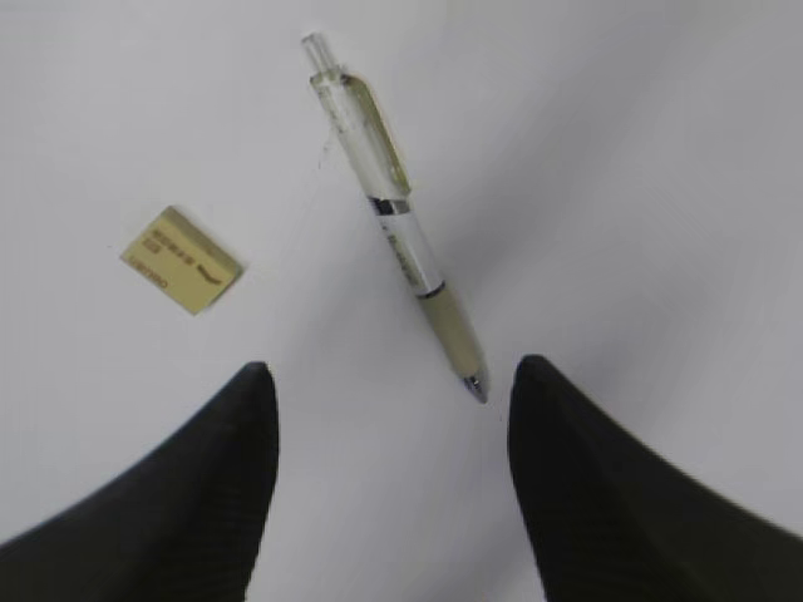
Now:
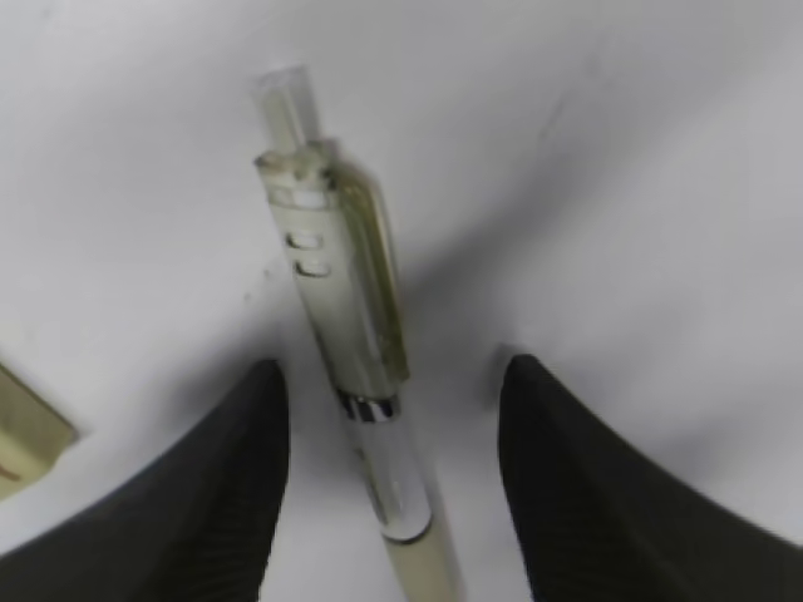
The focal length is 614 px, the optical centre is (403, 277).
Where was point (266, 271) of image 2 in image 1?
[325, 148]
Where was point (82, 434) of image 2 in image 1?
[243, 269]
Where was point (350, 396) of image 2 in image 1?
[378, 200]
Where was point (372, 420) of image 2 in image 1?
[392, 213]
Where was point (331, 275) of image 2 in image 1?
[355, 129]
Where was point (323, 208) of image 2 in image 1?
[345, 94]
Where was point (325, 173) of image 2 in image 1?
[343, 77]
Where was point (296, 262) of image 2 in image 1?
[338, 127]
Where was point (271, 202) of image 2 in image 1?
[320, 97]
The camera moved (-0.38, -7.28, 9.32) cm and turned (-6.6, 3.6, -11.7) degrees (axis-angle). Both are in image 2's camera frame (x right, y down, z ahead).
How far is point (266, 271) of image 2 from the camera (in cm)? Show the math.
Same point in image 1: (325, 148)
Lens distortion: small
Without the rotation = (325, 148) rotated by (6.6, -3.6, 11.7) degrees = (319, 53)
Disparity in y = 53 − 271 = -218 px
Pixels from centre = 53 − 277 = -224 px
Depth = (focal length × move down − pixels from centre × move ahead) ÷ disparity = (614 × (-7.28) − (-224) × 9.32) ÷ (-218) = (-4469.92 − (-2087.68)) ÷ (-218) = -2382.24 ÷ (-218) = 10.9 cm
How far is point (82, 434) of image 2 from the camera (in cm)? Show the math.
Same point in image 1: (243, 269)
Lens distortion: small
Without the rotation = (243, 269) rotated by (6.6, -3.6, 11.7) degrees = (212, 160)
Disparity in y = 160 − 434 = -274 px
Pixels from centre = 160 − 277 = -117 px
Depth = (focal length × move down − pixels from centre × move ahead) ÷ disparity = (614 × (-7.28) − (-117) × 9.32) ÷ (-274) = (-4469.92 − (-1090.44)) ÷ (-274) = -3379.48 ÷ (-274) = 12.3 cm
